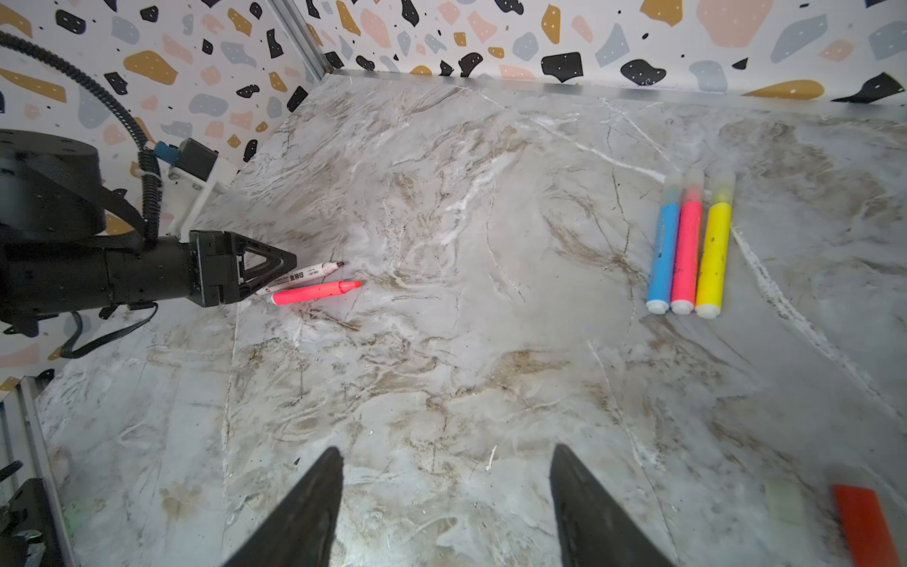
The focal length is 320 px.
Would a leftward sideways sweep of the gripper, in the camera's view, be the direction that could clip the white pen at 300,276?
yes
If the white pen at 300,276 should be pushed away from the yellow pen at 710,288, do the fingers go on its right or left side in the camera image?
right
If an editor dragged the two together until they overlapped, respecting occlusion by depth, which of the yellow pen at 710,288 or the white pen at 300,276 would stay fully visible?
the yellow pen
